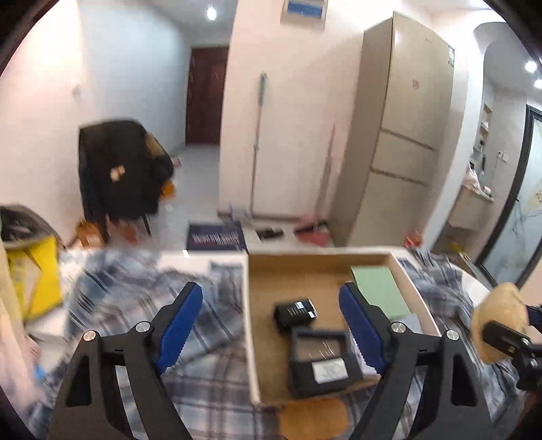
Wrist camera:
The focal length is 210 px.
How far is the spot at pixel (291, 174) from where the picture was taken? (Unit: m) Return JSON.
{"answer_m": 1.555}
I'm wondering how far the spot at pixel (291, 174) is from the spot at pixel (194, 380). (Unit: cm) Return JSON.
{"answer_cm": 152.7}
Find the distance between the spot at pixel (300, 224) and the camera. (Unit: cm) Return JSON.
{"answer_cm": 155.7}
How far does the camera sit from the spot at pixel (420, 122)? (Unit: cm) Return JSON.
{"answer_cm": 86.7}
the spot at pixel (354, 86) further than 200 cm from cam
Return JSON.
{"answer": false}
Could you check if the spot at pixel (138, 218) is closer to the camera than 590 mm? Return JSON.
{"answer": false}
